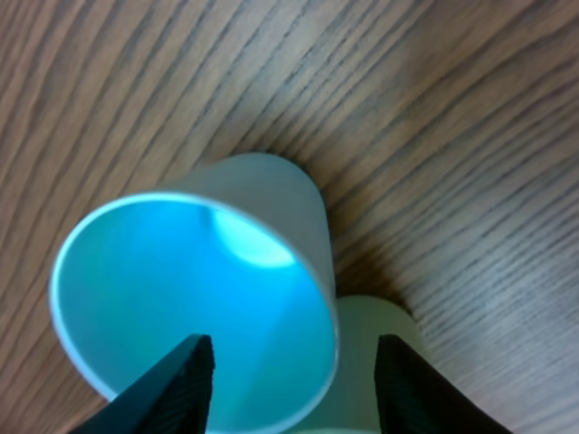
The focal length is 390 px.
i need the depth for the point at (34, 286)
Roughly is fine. 9 in
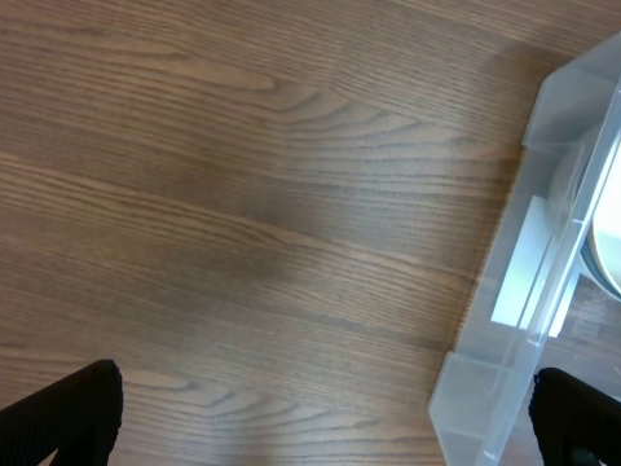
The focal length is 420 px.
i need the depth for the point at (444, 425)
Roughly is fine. 13 in
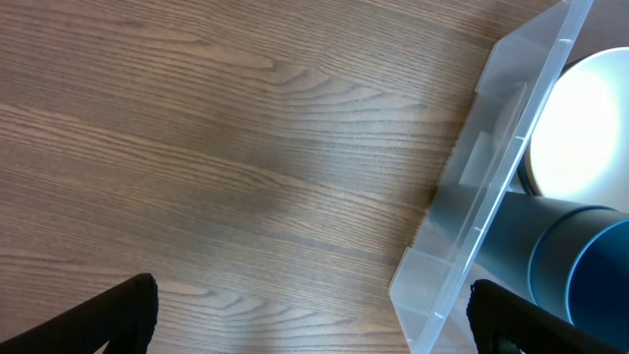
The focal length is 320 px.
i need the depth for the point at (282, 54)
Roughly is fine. 14 in
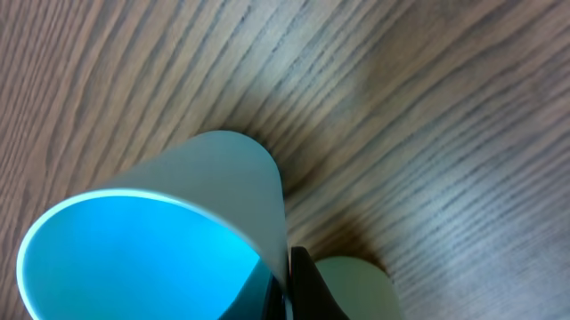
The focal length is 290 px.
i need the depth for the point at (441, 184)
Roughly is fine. 6 in
